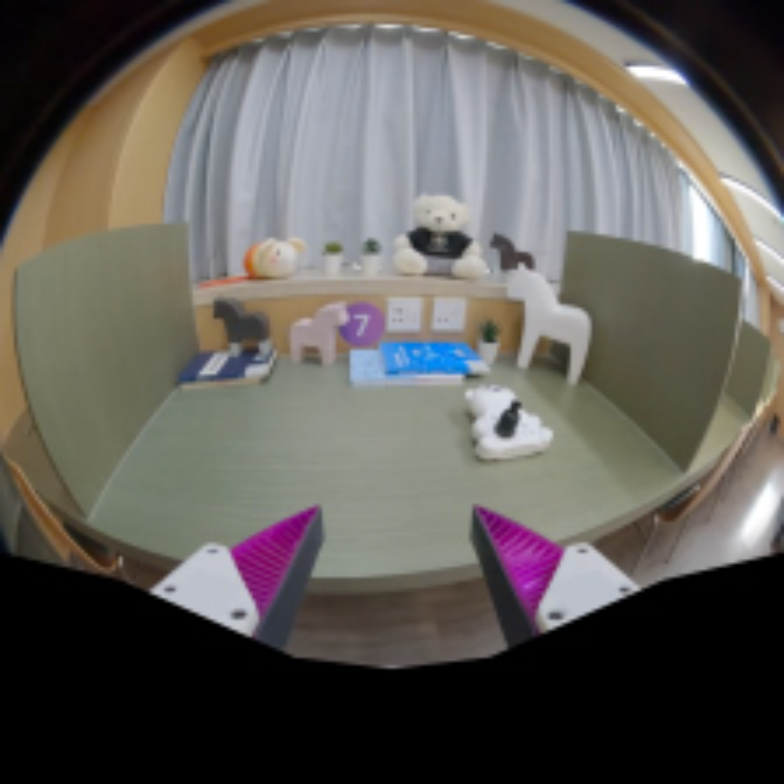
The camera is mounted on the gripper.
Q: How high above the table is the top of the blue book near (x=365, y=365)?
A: 2.1 centimetres.
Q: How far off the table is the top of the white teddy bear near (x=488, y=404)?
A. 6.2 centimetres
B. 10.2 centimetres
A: A
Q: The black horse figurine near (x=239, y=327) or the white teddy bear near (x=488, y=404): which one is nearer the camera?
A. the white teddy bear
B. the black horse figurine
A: A
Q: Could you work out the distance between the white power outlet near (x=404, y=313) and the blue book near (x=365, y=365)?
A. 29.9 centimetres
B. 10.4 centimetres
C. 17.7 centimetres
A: C
